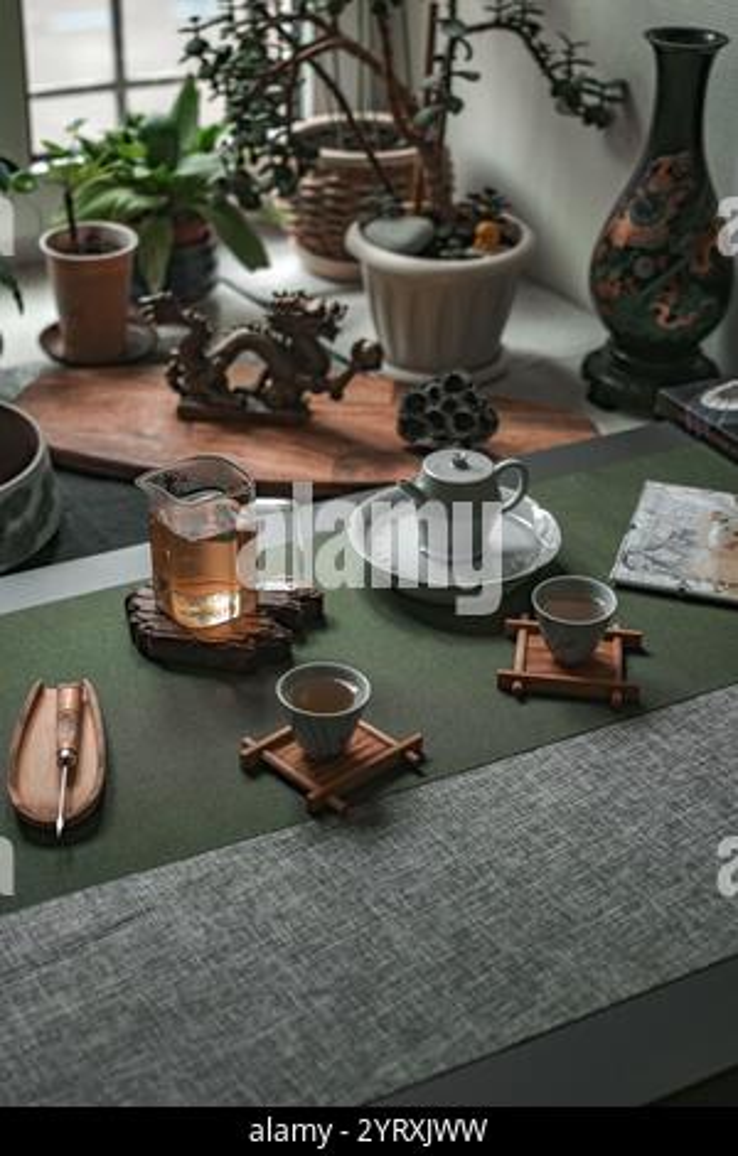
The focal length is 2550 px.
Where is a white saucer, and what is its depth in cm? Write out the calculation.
Position in the image: (441, 576)
Opposite edges: (350, 542), (557, 554)
Apparent size = √((557 - 350)² + (554 - 542)²) = 207 px
Physical size ≈ 14.9 cm
Distance = focal length · physical size / apparent size = 2550 · 14.9 / 207 = 183.6 cm
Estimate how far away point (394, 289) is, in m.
2.261
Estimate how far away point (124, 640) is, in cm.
174.6
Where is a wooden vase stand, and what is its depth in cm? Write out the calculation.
Position in the image: (225, 640)
Opposite edges: (131, 638), (323, 621)
Apparent size = √((323 - 131)² + (638 - 621)²) = 193 px
Physical size ≈ 13.0 cm
Distance = focal length · physical size / apparent size = 2550 · 13.0 / 193 = 171.8 cm
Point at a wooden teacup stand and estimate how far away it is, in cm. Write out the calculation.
Position in the image: (335, 771)
Opposite edges: (244, 768), (424, 761)
Apparent size = √((424 - 244)² + (768 - 761)²) = 180 px
Physical size ≈ 11.3 cm
Distance = focal length · physical size / apparent size = 2550 · 11.3 / 180 = 160.1 cm
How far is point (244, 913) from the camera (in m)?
1.510
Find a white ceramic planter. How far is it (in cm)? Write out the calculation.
Position in the image: (441, 308)
Opposite edges: (370, 303), (510, 308)
Apparent size = √((510 - 370)² + (308 - 303)²) = 140 px
Physical size ≈ 12.5 cm
Distance = focal length · physical size / apparent size = 2550 · 12.5 / 140 = 227.7 cm
